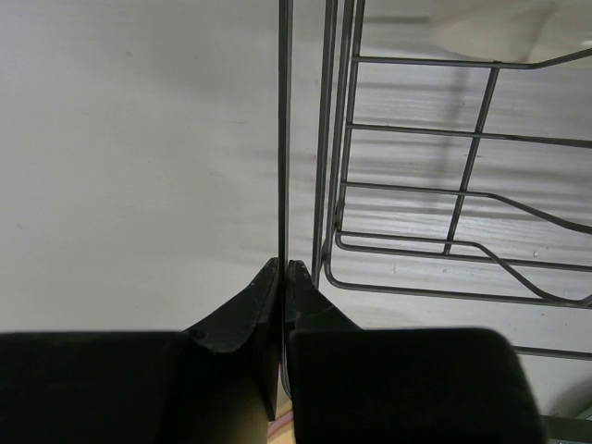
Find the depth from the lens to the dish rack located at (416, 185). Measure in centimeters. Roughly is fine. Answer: 21 cm.
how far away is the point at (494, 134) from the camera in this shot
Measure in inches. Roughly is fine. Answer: 7 in.
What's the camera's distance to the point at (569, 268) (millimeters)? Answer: 228 mm.
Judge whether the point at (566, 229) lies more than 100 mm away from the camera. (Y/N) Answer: Y.
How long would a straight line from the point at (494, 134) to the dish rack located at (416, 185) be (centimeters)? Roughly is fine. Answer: 5 cm.
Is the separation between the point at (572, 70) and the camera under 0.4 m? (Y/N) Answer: Y.
